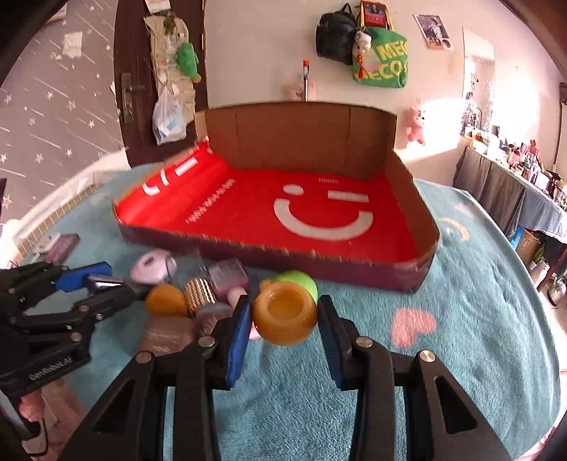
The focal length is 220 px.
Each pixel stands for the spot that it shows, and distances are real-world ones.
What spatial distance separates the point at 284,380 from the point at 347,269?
0.330 ft

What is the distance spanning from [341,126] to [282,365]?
359mm

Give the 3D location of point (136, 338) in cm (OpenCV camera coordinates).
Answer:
(-13.1, 8.2, 14.8)

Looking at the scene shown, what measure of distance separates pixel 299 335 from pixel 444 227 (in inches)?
11.80

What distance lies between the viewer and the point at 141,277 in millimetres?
179

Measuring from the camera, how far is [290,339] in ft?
0.353

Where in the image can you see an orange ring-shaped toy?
[285, 316]

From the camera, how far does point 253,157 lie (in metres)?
0.403

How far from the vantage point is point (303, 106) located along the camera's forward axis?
317 millimetres

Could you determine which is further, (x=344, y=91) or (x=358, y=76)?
(x=344, y=91)

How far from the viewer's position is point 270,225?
0.869ft

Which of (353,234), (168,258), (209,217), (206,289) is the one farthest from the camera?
(209,217)

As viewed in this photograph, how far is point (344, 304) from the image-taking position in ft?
0.594

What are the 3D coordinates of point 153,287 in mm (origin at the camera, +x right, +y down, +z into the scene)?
(-125, 39, 179)

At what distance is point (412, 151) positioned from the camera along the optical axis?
1165mm

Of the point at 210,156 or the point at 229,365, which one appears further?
the point at 210,156

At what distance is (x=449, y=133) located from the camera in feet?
3.254

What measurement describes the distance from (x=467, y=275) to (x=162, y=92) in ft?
4.359
